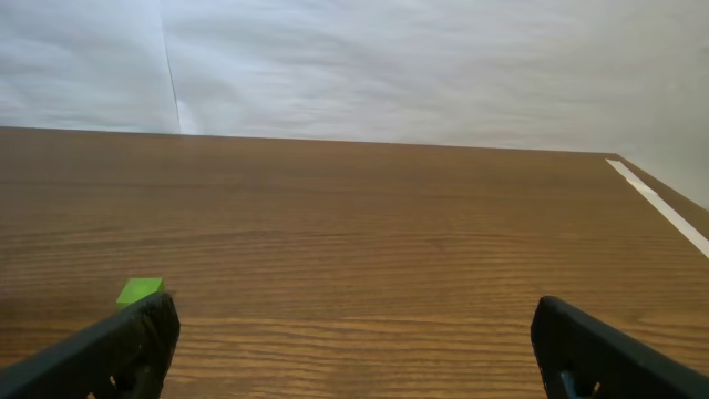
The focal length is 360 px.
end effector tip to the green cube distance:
10 inches
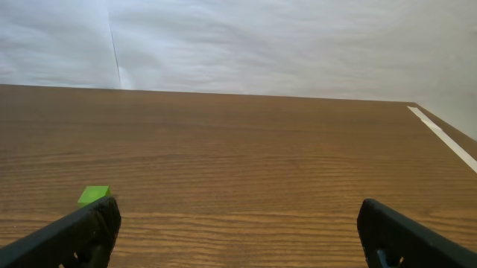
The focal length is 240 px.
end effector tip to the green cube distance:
10 inches
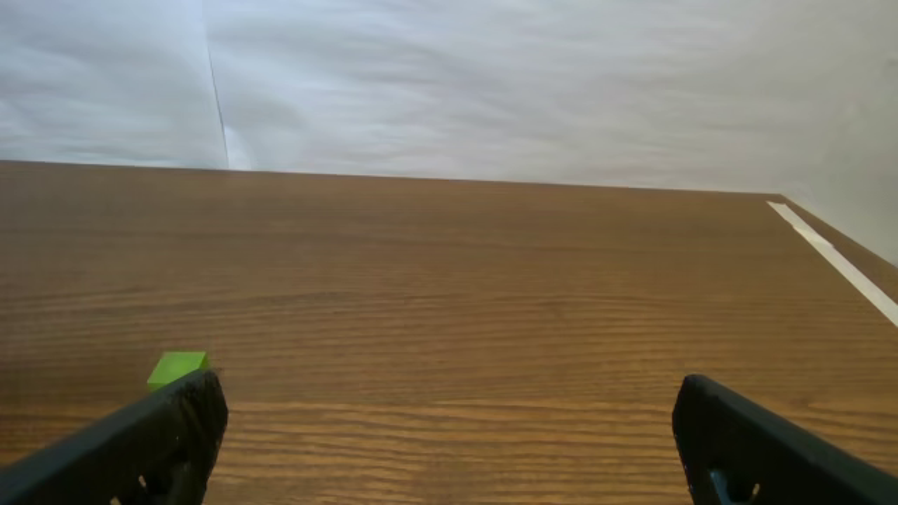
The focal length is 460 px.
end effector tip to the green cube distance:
10 inches
